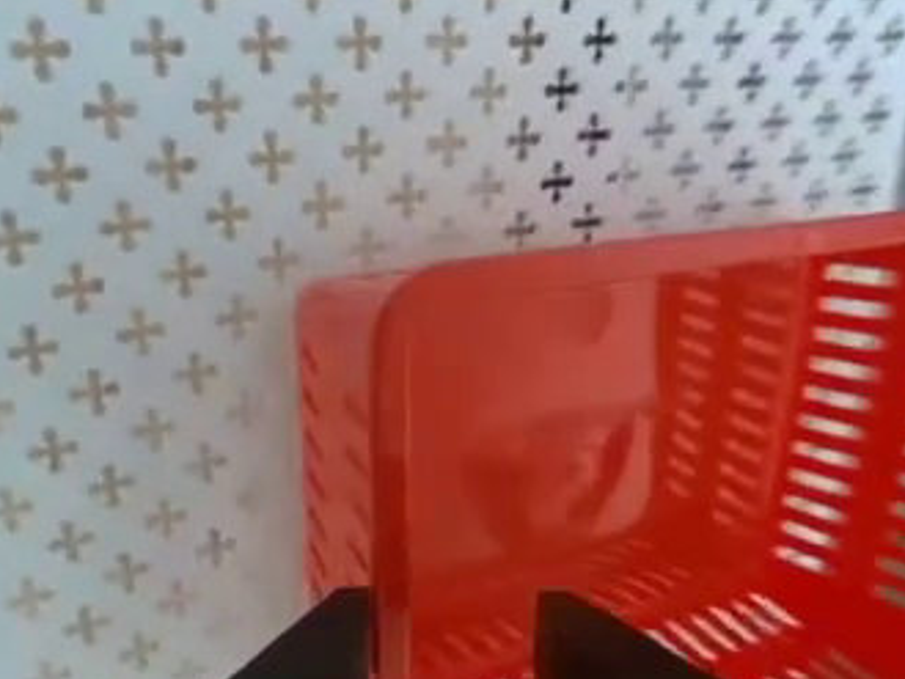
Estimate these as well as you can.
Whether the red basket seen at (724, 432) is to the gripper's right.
yes
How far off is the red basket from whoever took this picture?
8.3 inches
